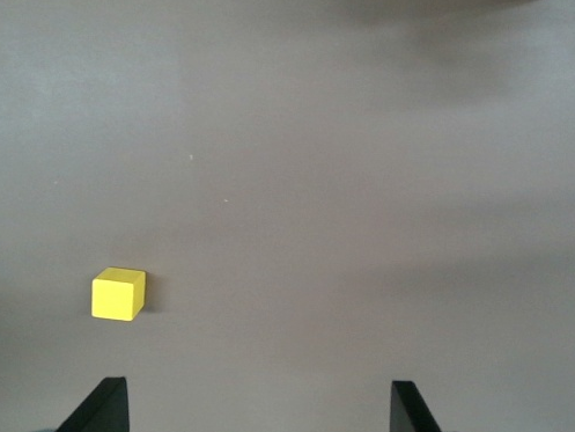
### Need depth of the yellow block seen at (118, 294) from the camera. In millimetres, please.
About 538 millimetres from the camera.

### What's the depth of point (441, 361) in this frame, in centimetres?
Maybe 60.9 centimetres.

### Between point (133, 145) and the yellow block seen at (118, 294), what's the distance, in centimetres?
About 18.2 centimetres.

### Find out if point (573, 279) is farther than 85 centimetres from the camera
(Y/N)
N

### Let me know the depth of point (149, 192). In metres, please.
0.563 metres or so.

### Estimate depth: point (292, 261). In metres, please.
0.580 metres.

